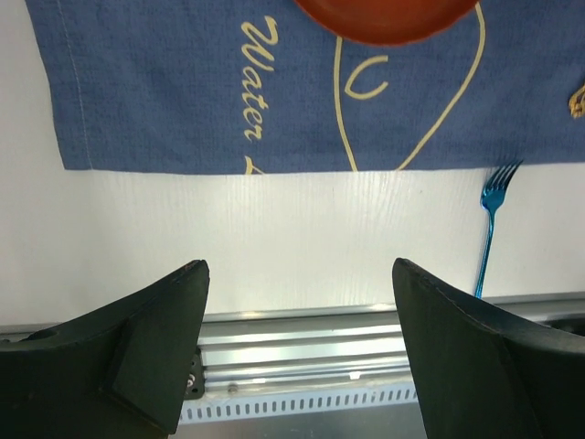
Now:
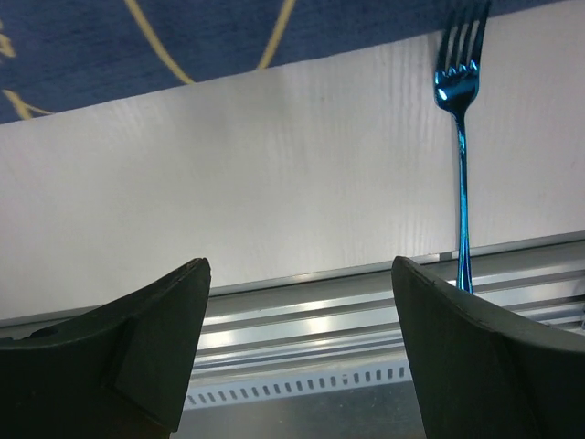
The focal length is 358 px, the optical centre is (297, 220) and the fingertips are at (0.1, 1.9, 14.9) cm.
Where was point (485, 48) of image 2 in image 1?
[513, 180]
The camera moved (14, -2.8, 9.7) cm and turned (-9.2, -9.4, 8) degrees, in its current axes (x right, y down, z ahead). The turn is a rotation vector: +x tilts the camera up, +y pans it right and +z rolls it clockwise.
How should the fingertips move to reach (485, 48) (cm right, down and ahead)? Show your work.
Match in image 1: (513, 180)
Lens distortion: small
With the camera's turn undone = (513, 180) rotated by (9.2, 9.4, -8) degrees = (601, 71)
Shift in x = 601 - 485 = 116 px
Pixels from centre = 601 - 297 = 304 px
Depth = (focal length * move right - pixels from centre * move ahead) / shift = (358 * 14 - 304 * 9.7) / 116 = (5012 - 2948.8) / 116 = 2063.2 / 116 = 17.8 cm
Right of the camera: about 9.5 cm
Down from the camera: about -8.7 cm
From the fingertips = (right, down, depth) - fingertips = (9.5, -8.7, 17.8) - (0.1, 1.9, 14.9) = (9.4, -10.6, 2.9) cm
Between the fingers? no
